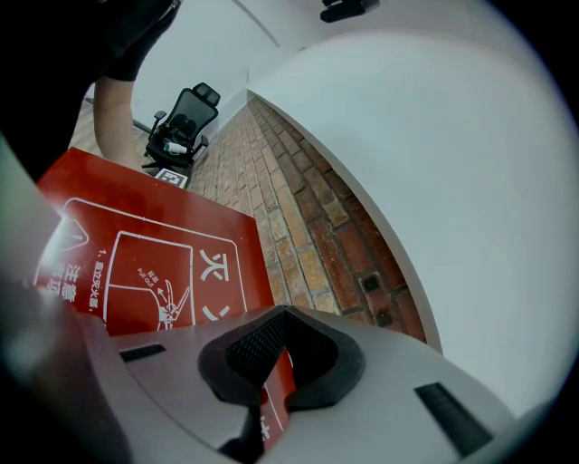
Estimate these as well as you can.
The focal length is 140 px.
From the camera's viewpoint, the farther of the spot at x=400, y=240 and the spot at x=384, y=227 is the spot at x=384, y=227.
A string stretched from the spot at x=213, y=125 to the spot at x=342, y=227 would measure 2.319 meters.
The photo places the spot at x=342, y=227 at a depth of 0.324 meters.
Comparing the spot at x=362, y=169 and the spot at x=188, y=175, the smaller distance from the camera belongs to the spot at x=362, y=169.
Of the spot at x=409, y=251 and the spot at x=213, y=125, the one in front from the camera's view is the spot at x=409, y=251.
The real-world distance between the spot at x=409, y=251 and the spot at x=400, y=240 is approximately 0.017 meters.
